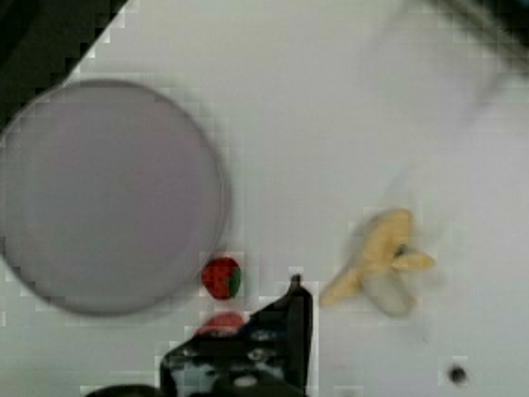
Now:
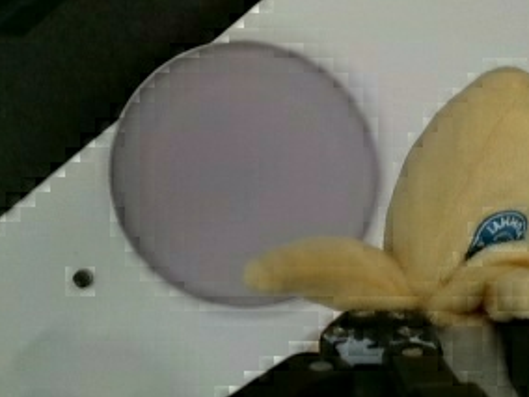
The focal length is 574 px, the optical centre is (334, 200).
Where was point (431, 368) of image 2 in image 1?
on the gripper
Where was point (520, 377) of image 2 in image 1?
on the gripper
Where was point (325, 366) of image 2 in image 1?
on the gripper
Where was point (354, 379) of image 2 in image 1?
on the gripper
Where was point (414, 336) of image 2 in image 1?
on the gripper
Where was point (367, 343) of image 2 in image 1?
on the gripper
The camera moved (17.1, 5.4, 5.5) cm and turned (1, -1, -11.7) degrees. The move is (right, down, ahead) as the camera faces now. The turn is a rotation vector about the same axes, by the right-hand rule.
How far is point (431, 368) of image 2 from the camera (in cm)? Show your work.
Same point in image 1: it moves with the camera, so can't triangulate
Depth ≈ 10.7 cm
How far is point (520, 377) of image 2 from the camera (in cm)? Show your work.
Same point in image 1: it moves with the camera, so can't triangulate
Depth ≈ 14.2 cm
